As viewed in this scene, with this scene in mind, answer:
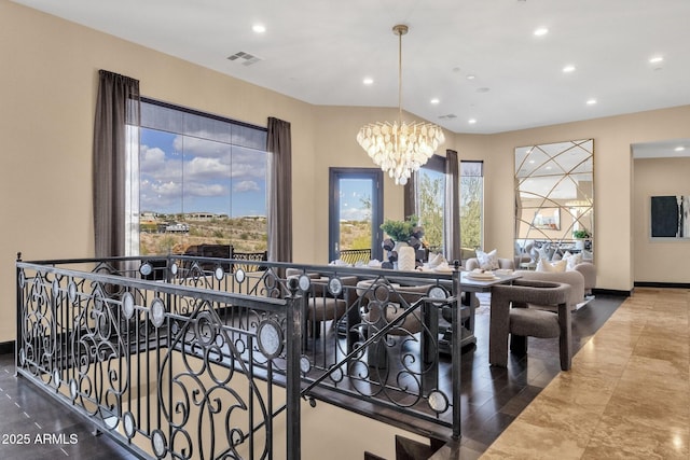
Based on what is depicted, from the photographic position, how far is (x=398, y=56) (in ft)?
17.9

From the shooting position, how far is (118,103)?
4.84 metres

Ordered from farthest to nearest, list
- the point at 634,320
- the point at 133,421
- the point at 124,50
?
the point at 634,320, the point at 124,50, the point at 133,421

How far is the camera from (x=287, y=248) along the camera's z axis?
678cm

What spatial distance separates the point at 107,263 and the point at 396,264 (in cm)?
329

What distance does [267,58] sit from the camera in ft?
18.2

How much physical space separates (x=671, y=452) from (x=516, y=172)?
791cm

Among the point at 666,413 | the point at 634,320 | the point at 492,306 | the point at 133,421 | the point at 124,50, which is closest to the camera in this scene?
the point at 133,421

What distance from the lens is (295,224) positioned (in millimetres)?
7203

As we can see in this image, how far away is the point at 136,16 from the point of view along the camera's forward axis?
4414mm

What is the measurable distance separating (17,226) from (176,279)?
1.78m

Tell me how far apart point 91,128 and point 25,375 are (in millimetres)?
2775

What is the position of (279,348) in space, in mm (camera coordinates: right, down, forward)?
(-258, 469, 1575)

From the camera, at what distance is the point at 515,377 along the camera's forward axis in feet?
11.8

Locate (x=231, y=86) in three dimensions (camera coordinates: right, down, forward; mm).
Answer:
(-1778, -2242, 6227)

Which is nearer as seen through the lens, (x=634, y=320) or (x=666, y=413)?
(x=666, y=413)

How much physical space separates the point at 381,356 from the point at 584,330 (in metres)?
3.34

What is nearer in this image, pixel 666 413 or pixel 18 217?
pixel 666 413

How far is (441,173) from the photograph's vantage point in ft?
30.7

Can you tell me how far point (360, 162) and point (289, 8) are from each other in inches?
147

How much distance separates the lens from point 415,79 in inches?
248

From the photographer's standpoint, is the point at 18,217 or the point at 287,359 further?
the point at 18,217

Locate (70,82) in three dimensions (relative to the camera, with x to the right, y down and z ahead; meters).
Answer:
(-3.12, -1.68, 4.52)
